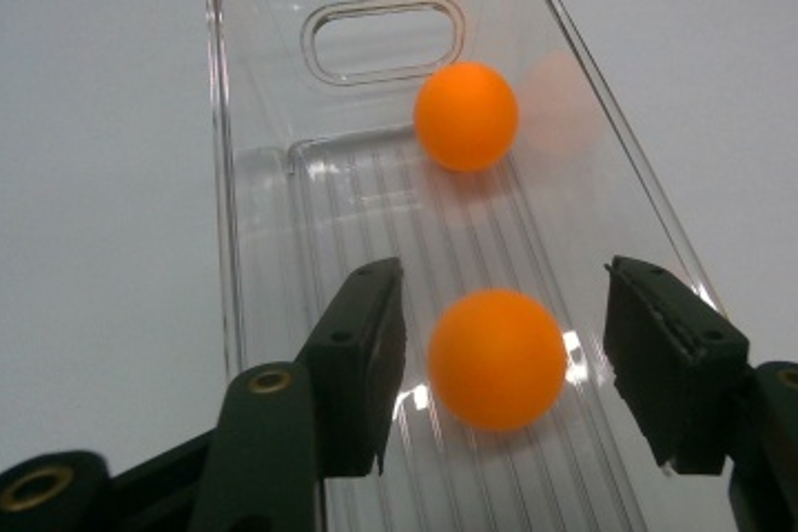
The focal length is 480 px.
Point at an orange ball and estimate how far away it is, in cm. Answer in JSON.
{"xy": [495, 360], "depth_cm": 13.2}
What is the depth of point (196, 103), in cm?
21.1
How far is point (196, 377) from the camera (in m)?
0.16
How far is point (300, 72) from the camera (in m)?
0.22
